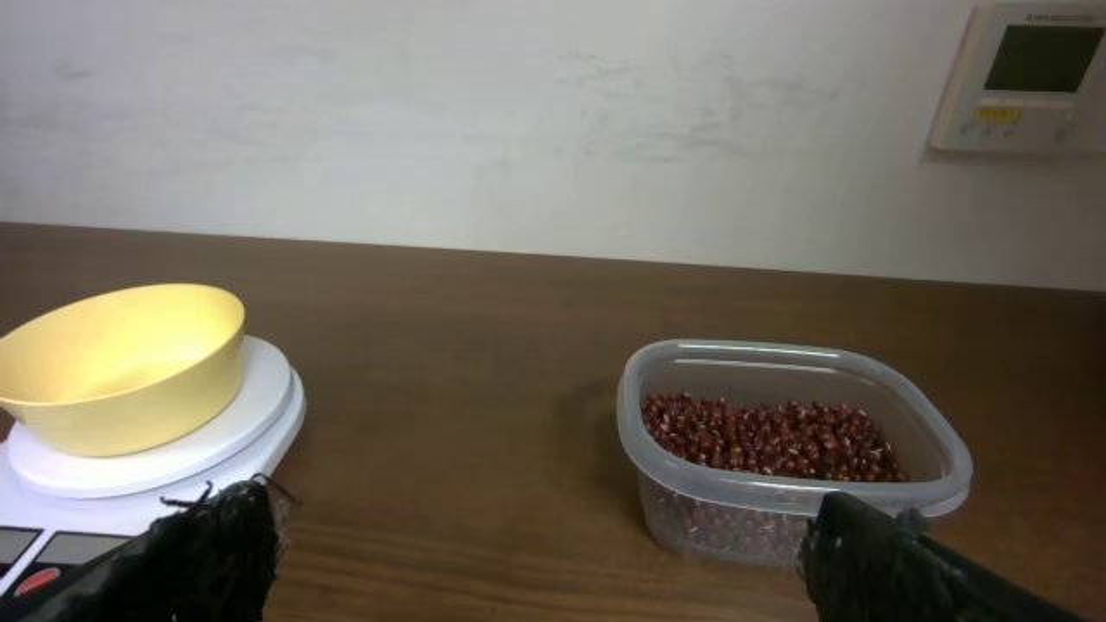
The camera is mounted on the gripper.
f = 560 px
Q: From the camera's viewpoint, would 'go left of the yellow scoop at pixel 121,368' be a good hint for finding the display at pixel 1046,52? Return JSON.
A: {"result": "no"}
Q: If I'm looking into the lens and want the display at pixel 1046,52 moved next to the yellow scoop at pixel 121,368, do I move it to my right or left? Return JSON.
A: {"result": "right"}
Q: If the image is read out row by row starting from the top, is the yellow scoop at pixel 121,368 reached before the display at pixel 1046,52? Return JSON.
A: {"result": "no"}
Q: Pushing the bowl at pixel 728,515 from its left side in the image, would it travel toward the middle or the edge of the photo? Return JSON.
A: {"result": "the edge"}
